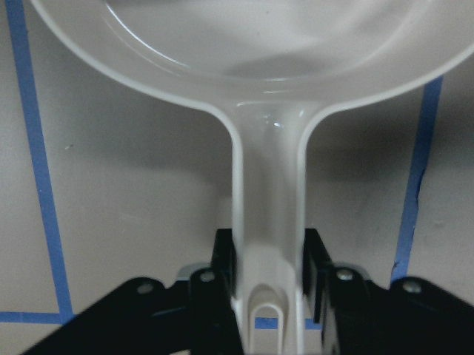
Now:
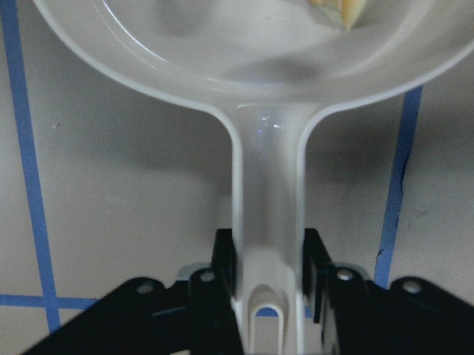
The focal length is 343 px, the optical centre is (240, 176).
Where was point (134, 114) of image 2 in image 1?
[147, 131]
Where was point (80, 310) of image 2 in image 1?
hidden
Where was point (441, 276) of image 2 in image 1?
[457, 287]
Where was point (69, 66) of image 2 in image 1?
[80, 84]
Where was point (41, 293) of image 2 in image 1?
[57, 310]
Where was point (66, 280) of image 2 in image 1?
[82, 296]
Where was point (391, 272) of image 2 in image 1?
hidden
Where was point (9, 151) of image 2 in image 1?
[23, 170]
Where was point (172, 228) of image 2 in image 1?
[186, 243]
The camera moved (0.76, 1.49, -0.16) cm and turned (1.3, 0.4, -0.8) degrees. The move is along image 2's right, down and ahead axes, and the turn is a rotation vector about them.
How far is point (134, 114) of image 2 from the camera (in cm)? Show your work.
In image 1: (147, 131)
Lens distortion: small
Corrected for the turn = (147, 131) rotated by (-1.3, -0.4, 0.8) degrees = (145, 138)
Shift in y = 138 - 114 = 24 px
Pixels from centre = 138 - 176 = -38 px
Depth = (focal length · move down - pixels from centre · move ahead) / shift = (343 · 1.49 - (-38) · (-0.16)) / 24 = (511.07 - 6.08) / 24 = 504.99 / 24 = 21.0 cm
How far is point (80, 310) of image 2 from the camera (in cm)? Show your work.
In image 1: hidden, so can't triangulate
Depth by eye ≈ 23.6 cm
